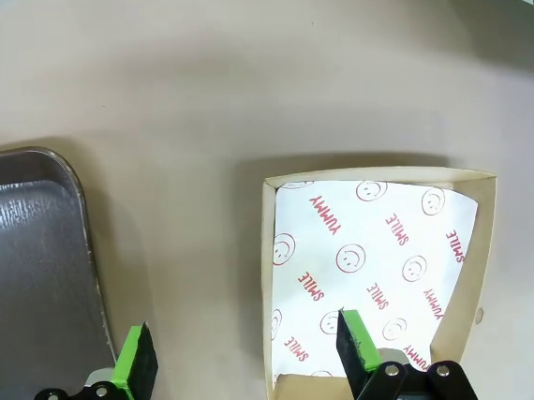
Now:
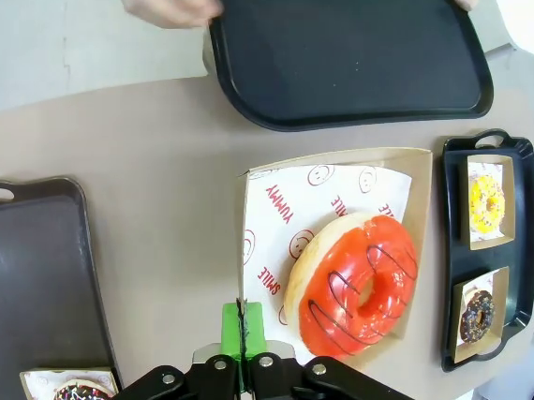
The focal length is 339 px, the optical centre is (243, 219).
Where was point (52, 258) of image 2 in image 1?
[36, 295]
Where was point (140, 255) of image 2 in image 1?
[203, 308]
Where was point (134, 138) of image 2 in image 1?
[204, 59]
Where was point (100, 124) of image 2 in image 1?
[129, 27]
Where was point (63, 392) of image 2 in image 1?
out of view
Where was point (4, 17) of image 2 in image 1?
out of view
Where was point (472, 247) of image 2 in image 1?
out of view
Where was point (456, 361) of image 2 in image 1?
out of view
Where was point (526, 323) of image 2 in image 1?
out of view
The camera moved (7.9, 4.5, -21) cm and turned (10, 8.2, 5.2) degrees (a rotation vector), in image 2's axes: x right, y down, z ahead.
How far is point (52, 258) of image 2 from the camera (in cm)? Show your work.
In image 1: (36, 295)
Lens distortion: too large to triangulate
Estimated depth ≈ 36.5 cm
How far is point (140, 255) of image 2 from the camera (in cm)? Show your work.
In image 1: (203, 308)
Lens distortion: small
Without the rotation = (203, 308) rotated by (-10, -8.2, -5.2) degrees = (160, 385)
Parallax in y = 385 − 255 = 130 px
Pixels from centre = 385 − 219 = 166 px
Depth = (focal length × move down − pixels from centre × move ahead) ÷ parallax = (339 × 4.5 − 166 × (-21)) ÷ 130 = (1525.5 − (-3486)) ÷ 130 = 5011.5 ÷ 130 = 38.5 cm
